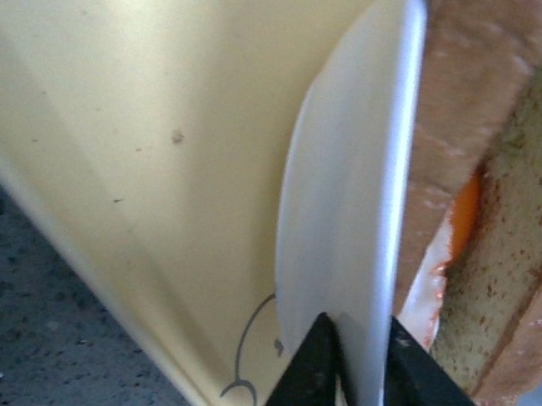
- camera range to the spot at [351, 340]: 82 millimetres.
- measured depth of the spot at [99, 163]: 108 millimetres.
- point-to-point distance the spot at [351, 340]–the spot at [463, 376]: 66 millimetres.
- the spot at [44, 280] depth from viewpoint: 107 millimetres.
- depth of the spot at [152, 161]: 120 millimetres.
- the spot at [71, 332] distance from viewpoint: 115 millimetres.
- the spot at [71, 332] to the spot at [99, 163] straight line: 40 millimetres.
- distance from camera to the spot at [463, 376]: 130 millimetres.
